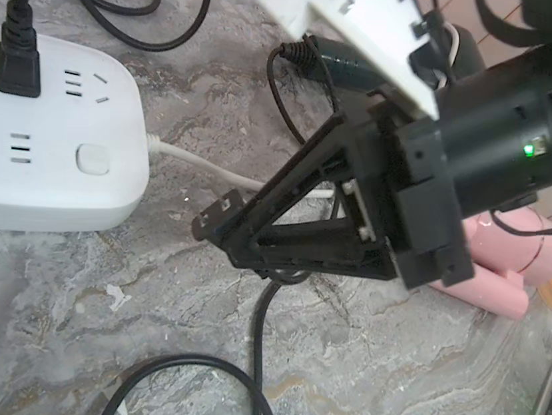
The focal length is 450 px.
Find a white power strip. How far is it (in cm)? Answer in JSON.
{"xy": [40, 163], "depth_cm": 21.2}
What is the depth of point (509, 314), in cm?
41.2
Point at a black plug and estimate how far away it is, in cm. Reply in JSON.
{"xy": [18, 41], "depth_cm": 20.2}
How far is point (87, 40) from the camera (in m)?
0.288
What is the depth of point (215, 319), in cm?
26.3
